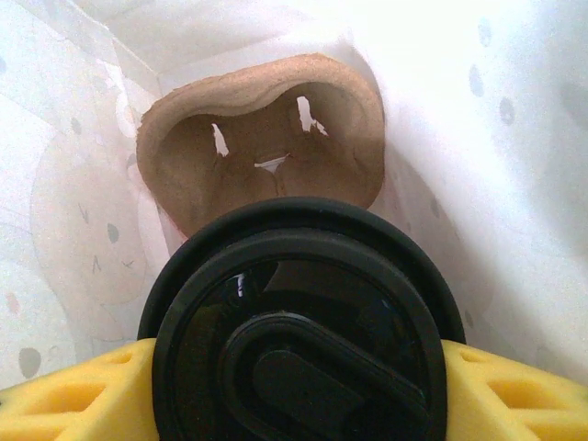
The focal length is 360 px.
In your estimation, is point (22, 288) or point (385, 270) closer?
point (385, 270)

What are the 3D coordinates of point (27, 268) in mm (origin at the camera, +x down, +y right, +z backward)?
(25, -149, -199)

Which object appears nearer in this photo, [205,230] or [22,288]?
[205,230]

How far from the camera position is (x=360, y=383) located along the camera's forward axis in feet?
0.261

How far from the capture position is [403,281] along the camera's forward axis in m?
0.076

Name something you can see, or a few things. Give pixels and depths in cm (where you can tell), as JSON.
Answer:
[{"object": "white-lined paper bag", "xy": [478, 138]}, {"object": "takeout coffee", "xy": [298, 340], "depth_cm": 8.0}, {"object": "brown pulp cup holder", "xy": [257, 138]}]

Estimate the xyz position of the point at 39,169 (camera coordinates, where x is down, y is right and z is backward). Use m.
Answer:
(-0.032, -0.150, -0.210)

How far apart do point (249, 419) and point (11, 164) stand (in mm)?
207

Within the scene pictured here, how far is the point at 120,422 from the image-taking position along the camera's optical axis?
0.228 ft

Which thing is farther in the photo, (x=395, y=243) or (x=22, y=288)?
(x=22, y=288)

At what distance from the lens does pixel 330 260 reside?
0.077 m

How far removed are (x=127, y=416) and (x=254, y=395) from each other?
1.05 inches

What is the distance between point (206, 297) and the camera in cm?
8.0

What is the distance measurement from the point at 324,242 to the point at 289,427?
4.3 cm

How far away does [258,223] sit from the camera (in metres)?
0.089

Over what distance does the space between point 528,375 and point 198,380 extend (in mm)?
70

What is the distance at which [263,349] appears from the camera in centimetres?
8.1

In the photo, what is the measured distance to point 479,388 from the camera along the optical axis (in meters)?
0.068
